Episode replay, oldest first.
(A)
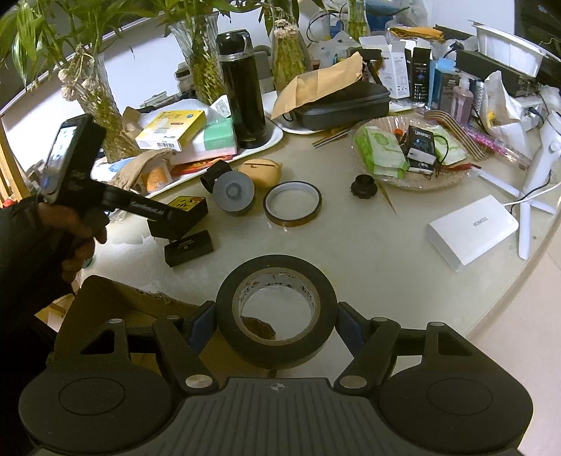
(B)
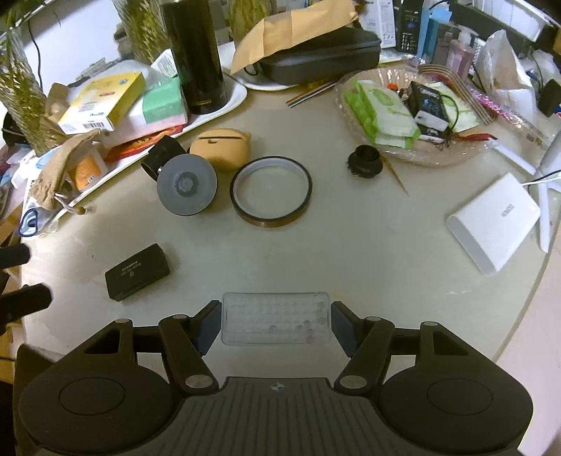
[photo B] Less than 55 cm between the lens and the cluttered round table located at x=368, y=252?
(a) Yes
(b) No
(a)
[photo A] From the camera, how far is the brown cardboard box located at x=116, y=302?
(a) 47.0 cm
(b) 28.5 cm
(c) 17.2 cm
(b)
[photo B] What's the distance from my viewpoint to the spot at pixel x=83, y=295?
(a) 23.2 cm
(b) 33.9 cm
(a)
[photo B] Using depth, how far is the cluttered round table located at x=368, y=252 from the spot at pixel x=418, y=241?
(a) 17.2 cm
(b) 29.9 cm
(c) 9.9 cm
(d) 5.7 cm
(d)
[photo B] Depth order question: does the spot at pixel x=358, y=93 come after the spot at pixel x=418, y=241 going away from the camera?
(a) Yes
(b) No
(a)
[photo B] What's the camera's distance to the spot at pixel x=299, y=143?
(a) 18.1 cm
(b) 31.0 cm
(b)
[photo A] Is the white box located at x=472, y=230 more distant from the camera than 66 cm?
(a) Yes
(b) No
(b)
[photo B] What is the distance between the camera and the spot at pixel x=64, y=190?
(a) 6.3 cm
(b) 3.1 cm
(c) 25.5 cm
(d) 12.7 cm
(c)
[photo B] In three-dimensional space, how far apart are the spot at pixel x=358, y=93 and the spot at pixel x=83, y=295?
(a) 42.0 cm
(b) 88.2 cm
(a)
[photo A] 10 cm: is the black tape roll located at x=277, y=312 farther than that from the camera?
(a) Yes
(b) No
(a)
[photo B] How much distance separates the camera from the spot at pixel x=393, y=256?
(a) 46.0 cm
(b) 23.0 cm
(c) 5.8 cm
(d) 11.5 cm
(b)
